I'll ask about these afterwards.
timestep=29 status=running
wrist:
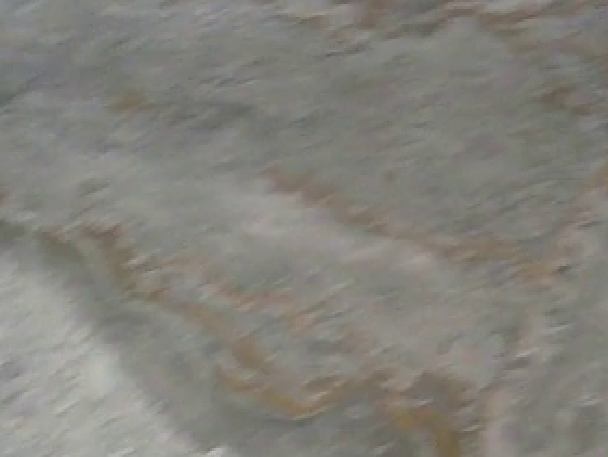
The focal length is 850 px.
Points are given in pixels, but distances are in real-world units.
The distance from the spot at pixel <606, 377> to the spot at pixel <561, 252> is 3.0 cm.
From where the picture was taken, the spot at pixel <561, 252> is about 19.5 cm away.
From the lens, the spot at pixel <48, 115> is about 24.3 cm away.
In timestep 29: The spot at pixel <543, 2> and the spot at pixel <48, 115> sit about 13.5 cm from each other.
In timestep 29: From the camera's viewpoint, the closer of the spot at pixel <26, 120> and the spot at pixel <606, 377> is the spot at pixel <606, 377>.
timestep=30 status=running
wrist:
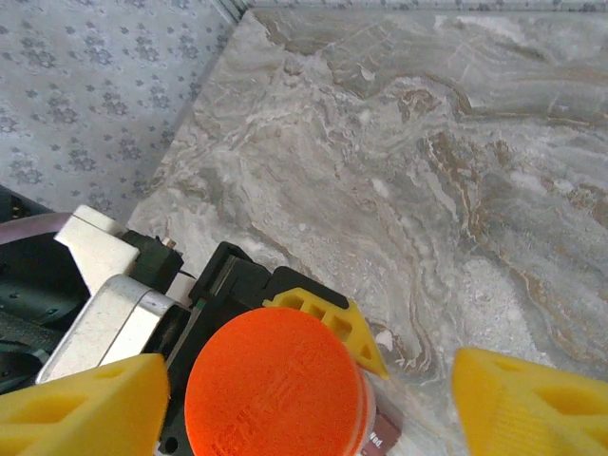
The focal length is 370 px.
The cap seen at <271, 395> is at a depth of 9.8 cm.
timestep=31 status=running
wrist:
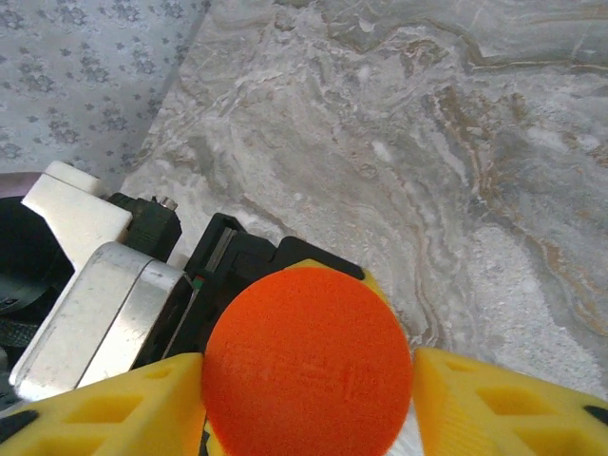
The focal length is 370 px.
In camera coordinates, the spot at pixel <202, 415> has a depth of 9.0 cm.
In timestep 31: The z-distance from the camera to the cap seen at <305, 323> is 8.6 cm.
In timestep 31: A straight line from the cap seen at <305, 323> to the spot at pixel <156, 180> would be 58.6 cm long.
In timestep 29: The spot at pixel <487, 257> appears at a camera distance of 20.0 cm.
